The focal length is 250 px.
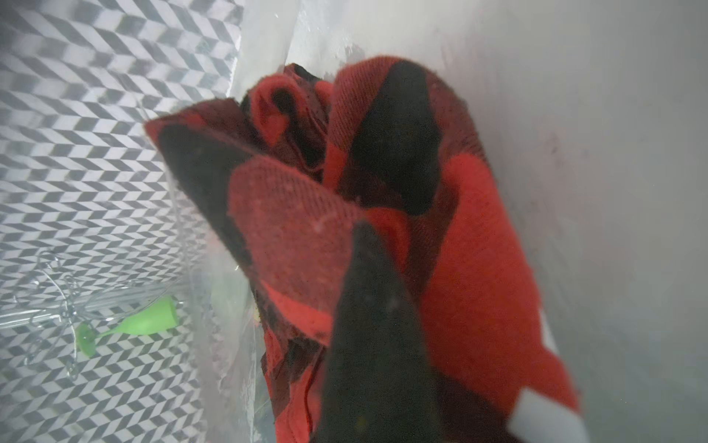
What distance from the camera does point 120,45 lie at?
0.982 ft

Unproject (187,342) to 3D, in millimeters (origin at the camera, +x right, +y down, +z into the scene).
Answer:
(-463, 303, 677)

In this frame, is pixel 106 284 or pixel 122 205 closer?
pixel 122 205

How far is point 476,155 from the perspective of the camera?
2.43 inches

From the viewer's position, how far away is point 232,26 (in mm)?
322

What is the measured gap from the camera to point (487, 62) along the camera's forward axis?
6.5 cm

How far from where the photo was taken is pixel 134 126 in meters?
0.37

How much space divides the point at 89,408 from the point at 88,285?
0.815 ft

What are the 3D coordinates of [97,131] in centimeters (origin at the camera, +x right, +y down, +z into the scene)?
(-37.4, -12.4, 35.6)

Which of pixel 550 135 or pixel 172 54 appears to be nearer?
pixel 550 135

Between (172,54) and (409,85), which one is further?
(172,54)

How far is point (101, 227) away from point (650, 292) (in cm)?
70.3

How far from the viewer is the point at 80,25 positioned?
27.4 centimetres

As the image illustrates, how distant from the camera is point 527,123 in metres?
0.06

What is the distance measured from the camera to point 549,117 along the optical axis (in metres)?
0.06

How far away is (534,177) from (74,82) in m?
0.49

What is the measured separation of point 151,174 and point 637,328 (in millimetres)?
583
